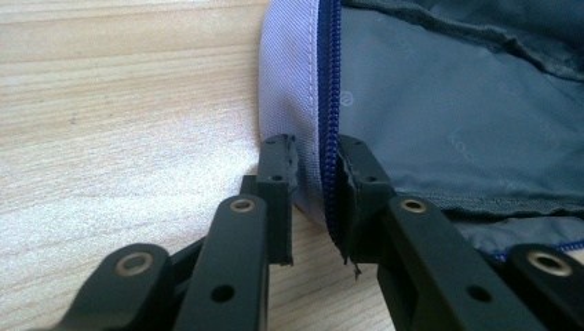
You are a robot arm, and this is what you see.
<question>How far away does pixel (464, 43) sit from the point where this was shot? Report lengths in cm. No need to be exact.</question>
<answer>approximately 16 cm</answer>
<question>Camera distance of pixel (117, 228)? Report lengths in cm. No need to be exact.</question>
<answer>approximately 9 cm</answer>
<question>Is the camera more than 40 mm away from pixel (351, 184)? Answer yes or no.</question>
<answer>yes</answer>
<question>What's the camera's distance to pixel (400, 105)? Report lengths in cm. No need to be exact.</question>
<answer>approximately 13 cm</answer>
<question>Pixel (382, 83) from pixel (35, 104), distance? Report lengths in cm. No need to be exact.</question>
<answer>approximately 13 cm</answer>
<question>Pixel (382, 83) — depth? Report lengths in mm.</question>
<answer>approximately 129 mm</answer>
